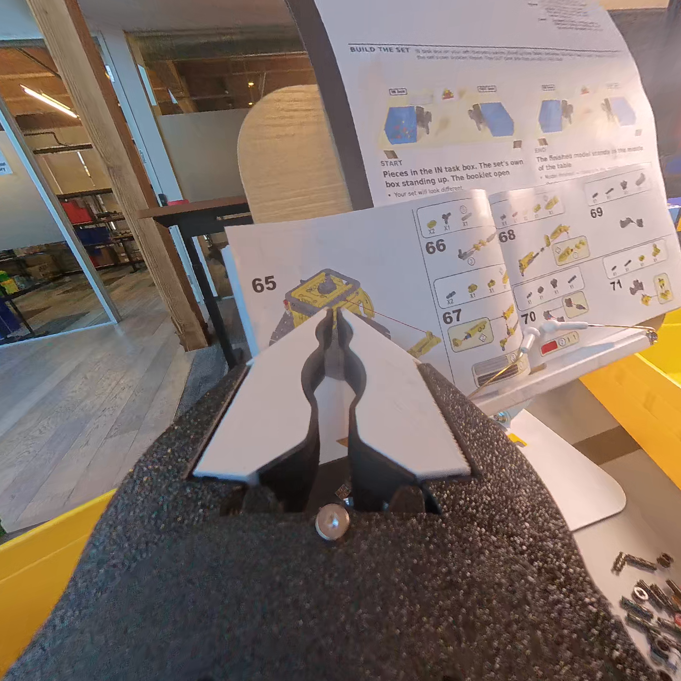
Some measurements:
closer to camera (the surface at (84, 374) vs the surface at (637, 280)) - The surface at (637, 280).
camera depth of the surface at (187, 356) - 87.6 in.
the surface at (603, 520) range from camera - 10.3 in.
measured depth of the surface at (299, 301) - 6.2 in.
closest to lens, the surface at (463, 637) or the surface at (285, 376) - The surface at (463, 637).
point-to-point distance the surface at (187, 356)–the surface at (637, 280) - 96.8 in.
